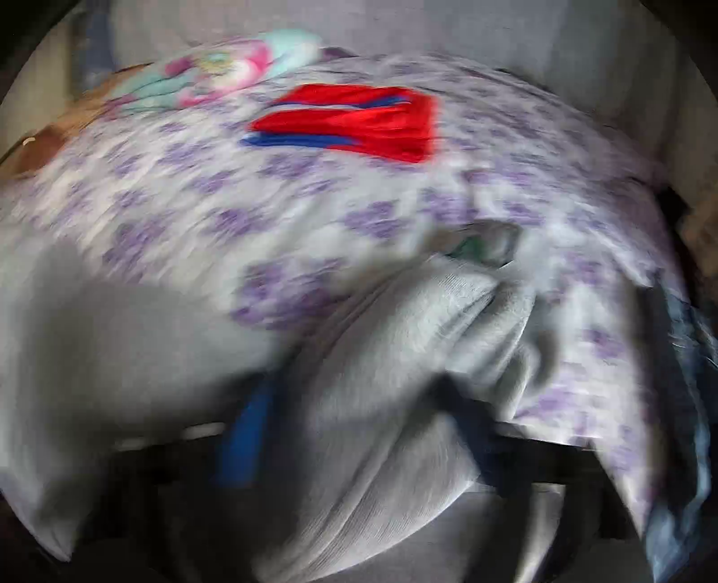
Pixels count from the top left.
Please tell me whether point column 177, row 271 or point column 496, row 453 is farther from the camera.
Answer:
Measured from the camera, the farther of point column 177, row 271 and point column 496, row 453 is point column 177, row 271.
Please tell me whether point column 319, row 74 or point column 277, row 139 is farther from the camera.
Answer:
Measured from the camera, the farther of point column 319, row 74 and point column 277, row 139 is point column 319, row 74.
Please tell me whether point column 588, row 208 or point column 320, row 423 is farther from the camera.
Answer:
Measured from the camera, the farther of point column 588, row 208 and point column 320, row 423 is point column 588, row 208.
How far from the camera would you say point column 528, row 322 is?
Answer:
Looking through the camera, point column 528, row 322 is about 6.6 inches away.
